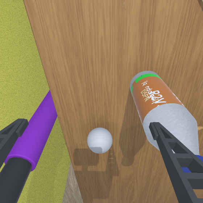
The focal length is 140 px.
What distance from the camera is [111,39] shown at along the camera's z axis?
0.24 metres

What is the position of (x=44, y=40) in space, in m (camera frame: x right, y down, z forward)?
(-0.099, -0.106, 0.246)

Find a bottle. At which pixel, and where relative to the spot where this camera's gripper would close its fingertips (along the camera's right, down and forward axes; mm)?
[163, 111], offset (85, -5, 56)

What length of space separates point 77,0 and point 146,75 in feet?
0.54

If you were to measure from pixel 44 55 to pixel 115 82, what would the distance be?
144mm

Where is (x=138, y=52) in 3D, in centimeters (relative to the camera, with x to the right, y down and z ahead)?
(6.7, -9.0, 25.5)

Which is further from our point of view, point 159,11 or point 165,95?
point 159,11

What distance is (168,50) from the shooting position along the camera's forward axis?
254 millimetres

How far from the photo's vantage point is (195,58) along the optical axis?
262 millimetres

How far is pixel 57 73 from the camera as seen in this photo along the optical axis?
0.28 meters

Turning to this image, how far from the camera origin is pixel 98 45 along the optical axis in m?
0.25

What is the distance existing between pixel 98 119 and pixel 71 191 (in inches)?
100.33

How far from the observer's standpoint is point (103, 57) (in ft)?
0.86

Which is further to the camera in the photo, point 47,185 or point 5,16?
point 47,185

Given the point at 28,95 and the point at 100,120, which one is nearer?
the point at 100,120

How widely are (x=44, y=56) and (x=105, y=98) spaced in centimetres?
14.5

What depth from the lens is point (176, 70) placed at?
0.897ft

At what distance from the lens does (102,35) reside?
0.24 metres

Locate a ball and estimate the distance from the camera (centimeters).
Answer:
(99,140), 30.9 centimeters
